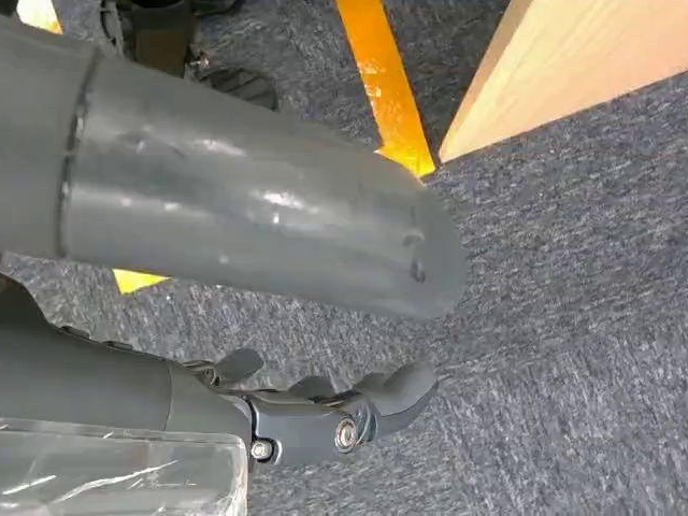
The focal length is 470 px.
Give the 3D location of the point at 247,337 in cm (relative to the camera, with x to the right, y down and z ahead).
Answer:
(-15.5, 12.7, 73.7)

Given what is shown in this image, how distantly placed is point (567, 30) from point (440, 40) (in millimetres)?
424

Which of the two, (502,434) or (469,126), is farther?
(502,434)

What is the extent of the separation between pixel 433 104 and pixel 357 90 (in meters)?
0.12

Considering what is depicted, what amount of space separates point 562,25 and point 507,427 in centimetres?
58.1

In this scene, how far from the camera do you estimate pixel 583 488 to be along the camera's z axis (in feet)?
2.28

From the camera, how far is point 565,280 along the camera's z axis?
68.7 cm

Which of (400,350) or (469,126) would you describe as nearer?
(469,126)

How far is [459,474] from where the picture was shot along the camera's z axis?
712 mm

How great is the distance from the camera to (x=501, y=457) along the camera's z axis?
70.5 cm

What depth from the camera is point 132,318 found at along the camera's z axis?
2.469ft

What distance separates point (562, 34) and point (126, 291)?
0.70 m

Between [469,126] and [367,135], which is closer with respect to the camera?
[469,126]

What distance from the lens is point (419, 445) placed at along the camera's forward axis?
718mm

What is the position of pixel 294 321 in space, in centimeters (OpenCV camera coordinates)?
(-8.0, 10.1, 72.9)

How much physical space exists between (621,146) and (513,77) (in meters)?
0.40

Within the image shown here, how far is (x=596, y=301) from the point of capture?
685 mm

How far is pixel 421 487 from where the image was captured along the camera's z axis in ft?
2.36

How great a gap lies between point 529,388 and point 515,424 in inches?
2.26

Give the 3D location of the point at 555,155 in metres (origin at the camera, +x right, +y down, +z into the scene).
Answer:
(0.300, -0.146, 0.682)

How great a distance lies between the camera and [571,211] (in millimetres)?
683
